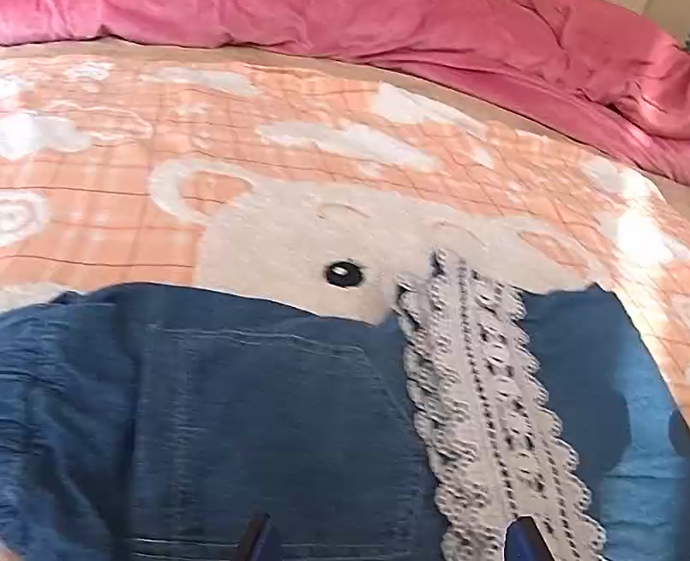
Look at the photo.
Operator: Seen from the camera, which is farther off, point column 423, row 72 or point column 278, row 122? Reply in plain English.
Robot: Looking at point column 423, row 72 and point column 278, row 122, the one further back is point column 423, row 72.
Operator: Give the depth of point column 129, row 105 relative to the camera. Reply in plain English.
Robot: The distance between the lens and point column 129, row 105 is 50.3 cm.
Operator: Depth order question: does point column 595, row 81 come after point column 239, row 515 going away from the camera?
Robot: Yes
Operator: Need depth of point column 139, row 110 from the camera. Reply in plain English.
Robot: Point column 139, row 110 has a depth from the camera of 49.7 cm.
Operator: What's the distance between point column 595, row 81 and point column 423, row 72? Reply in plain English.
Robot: Measured point to point, point column 595, row 81 and point column 423, row 72 are 31.5 cm apart.
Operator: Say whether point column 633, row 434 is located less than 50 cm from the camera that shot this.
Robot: Yes
